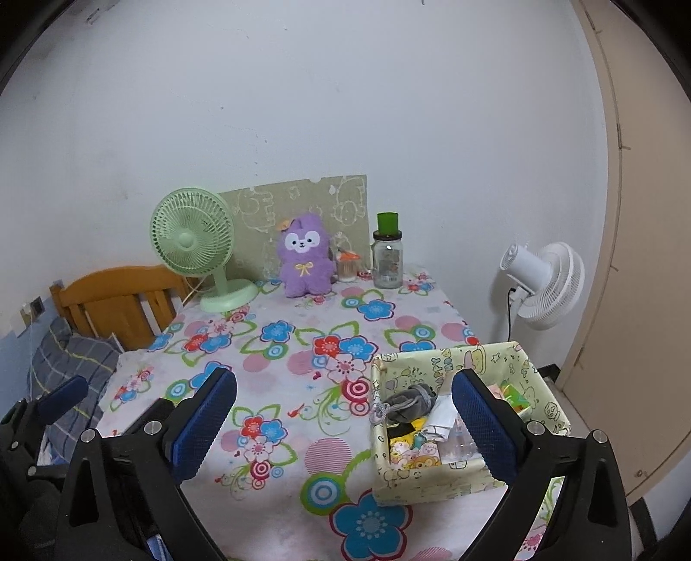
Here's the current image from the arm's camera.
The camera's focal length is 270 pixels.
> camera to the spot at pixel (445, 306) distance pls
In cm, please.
57.3 cm.
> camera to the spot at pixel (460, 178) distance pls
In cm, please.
68.0 cm.
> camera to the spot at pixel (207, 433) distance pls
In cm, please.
7.8 cm.
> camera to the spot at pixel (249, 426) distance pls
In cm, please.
32.7 cm.
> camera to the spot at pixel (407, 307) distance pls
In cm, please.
58.2 cm.
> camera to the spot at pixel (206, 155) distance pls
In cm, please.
61.4 cm.
